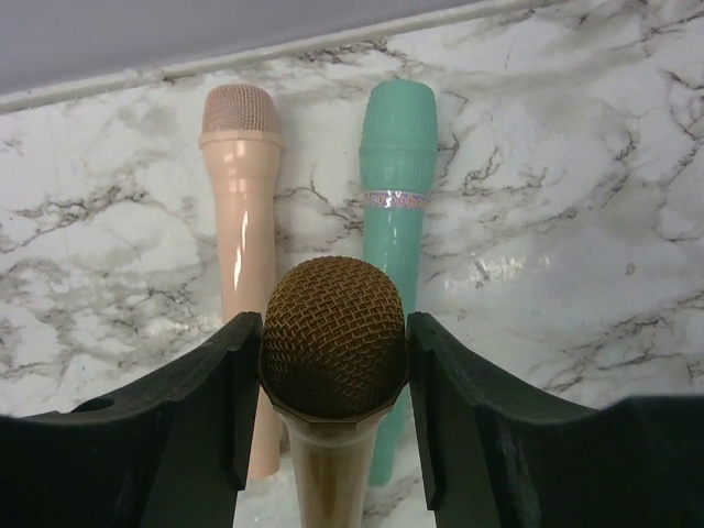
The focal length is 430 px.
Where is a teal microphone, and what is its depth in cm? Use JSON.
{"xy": [399, 134], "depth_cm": 23.4}
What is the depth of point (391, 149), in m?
0.236
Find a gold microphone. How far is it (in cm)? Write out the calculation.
Pixel: (333, 362)
Endpoints: (266, 392), (399, 392)
Span in the image = 399 − 266 = 133 px
Actual span ≈ 4.1 cm
Distance = focal length × actual span / span in the image = 430 × 4.1 / 133 = 13.3 cm
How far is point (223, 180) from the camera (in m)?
0.246
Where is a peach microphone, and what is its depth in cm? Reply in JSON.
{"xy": [240, 142], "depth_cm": 24.0}
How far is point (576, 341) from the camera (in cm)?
26.1
